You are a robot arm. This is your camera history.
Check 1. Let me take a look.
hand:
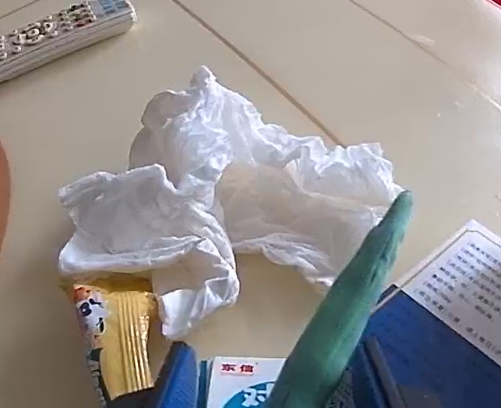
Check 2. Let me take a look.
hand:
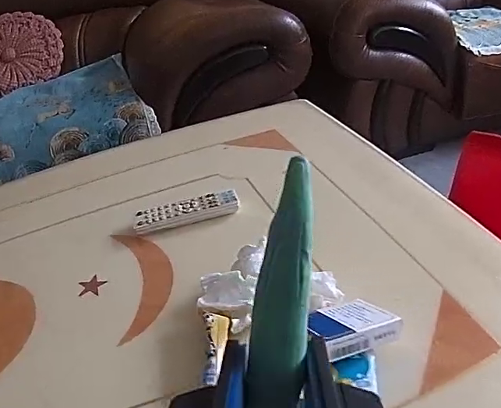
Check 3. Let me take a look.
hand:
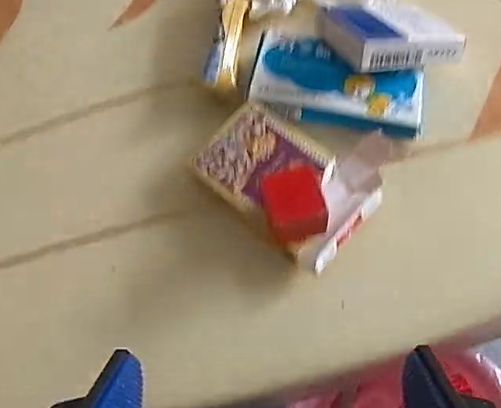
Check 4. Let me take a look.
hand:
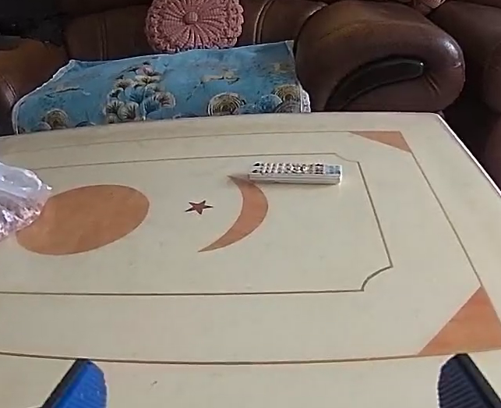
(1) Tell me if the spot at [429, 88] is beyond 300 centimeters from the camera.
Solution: no
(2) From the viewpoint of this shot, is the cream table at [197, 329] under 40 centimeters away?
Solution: no
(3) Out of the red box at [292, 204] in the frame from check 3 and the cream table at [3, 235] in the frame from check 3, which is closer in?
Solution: the red box
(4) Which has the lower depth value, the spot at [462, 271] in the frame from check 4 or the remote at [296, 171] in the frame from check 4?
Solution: the spot at [462, 271] in the frame from check 4
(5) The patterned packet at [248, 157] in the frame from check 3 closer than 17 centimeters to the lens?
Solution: no
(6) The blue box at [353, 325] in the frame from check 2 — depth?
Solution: 38.3 centimeters
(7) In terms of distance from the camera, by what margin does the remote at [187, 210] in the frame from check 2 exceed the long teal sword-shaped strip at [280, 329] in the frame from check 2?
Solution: 50.6 centimeters
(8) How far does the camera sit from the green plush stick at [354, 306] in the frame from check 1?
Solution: 11.2 centimeters
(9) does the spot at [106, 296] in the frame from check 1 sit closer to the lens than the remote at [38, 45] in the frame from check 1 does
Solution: yes
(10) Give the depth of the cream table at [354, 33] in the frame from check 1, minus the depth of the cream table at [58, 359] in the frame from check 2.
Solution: -15.4 centimeters
